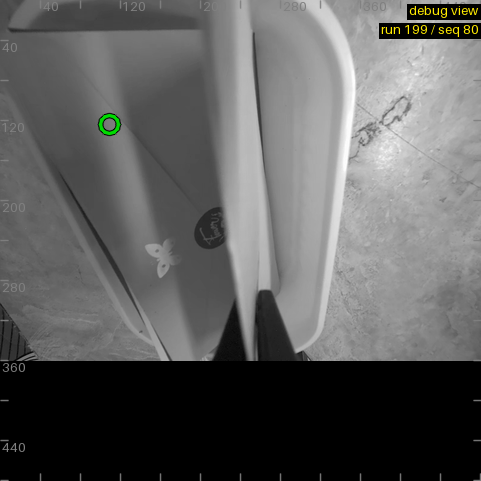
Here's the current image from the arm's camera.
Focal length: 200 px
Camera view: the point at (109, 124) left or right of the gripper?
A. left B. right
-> A
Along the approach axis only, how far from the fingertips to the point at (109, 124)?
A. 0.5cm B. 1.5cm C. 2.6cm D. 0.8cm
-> C
